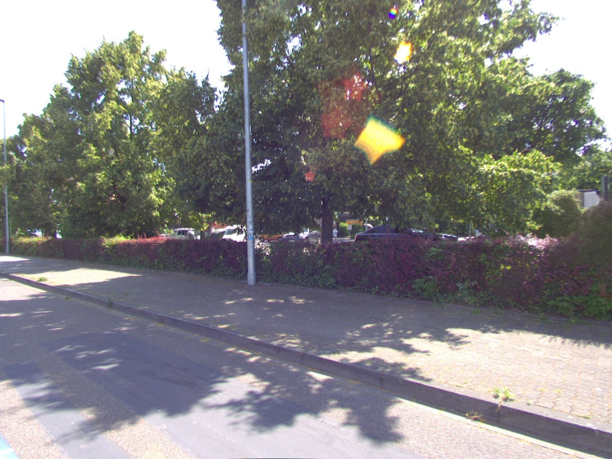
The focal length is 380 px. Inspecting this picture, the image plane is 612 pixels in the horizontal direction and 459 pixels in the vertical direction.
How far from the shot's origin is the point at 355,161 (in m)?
7.15

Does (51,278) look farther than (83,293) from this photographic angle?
Yes

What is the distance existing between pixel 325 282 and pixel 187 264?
485cm

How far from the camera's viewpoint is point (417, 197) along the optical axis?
7570mm

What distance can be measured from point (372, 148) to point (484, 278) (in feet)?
9.10

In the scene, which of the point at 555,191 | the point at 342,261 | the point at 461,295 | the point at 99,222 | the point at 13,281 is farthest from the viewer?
the point at 99,222

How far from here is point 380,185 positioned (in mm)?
8618

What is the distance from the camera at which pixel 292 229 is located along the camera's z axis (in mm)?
13194

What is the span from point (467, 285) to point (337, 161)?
3075 mm

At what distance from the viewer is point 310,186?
31.1ft

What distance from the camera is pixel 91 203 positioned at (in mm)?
15281

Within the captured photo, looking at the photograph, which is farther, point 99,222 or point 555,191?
point 99,222

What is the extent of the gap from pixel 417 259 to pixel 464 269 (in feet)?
2.46

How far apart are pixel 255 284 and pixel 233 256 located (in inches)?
42.5

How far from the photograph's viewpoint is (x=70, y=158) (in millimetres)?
16875

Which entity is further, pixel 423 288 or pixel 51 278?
pixel 51 278

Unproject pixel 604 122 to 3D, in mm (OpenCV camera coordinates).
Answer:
(13236, -4644, 18067)

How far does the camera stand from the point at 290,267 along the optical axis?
28.2ft

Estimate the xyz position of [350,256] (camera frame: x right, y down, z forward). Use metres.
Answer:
(0.88, 0.51, 7.66)

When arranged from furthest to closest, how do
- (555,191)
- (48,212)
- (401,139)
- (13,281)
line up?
(48,212) > (13,281) > (555,191) > (401,139)

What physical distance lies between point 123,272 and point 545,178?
39.5 ft

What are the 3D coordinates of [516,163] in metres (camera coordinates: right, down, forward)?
(4.70, -1.43, 8.96)

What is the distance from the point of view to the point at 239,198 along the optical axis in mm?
10546
